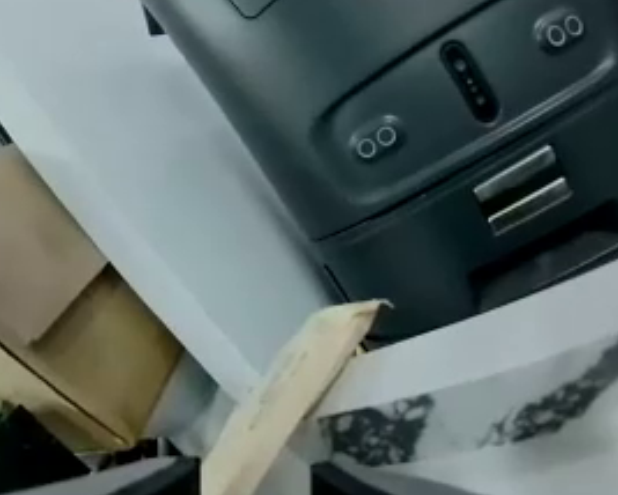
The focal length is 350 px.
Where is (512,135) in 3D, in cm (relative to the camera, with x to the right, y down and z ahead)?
(22.4, -12.4, 36.5)

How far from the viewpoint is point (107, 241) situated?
1.509ft

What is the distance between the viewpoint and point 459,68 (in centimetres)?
34.9

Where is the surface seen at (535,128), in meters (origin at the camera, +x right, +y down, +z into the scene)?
(0.248, -0.132, 0.357)

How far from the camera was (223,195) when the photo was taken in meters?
0.643

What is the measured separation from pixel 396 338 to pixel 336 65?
40.3 centimetres

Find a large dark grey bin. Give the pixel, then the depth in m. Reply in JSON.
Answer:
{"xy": [427, 10], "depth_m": 0.331}

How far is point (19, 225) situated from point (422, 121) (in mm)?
529

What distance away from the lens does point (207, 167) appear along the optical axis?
2.105 ft

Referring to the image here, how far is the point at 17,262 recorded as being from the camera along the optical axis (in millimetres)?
365

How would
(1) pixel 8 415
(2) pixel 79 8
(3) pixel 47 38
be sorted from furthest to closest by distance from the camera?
(2) pixel 79 8 → (3) pixel 47 38 → (1) pixel 8 415

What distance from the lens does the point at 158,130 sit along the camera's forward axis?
0.570 m

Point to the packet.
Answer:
[253, 473]

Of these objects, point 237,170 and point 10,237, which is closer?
point 10,237

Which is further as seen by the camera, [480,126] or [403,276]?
[403,276]

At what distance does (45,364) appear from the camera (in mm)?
363

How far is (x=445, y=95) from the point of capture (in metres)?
0.364

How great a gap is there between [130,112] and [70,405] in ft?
1.561

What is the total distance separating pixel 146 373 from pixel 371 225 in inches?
15.90
